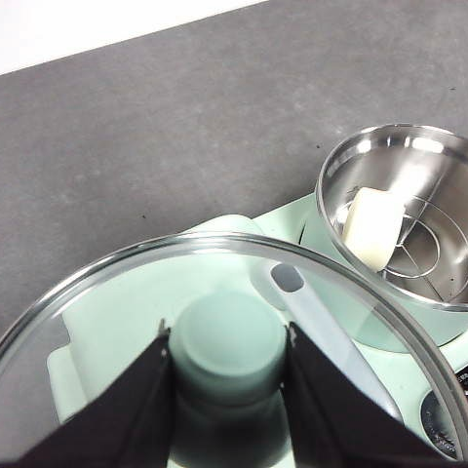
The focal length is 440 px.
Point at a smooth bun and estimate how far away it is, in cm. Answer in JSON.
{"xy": [375, 227], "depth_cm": 32.6}
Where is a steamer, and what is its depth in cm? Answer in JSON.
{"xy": [429, 219], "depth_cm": 37.3}
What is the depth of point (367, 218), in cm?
32.8
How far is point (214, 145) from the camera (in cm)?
52.3
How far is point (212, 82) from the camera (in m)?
0.58
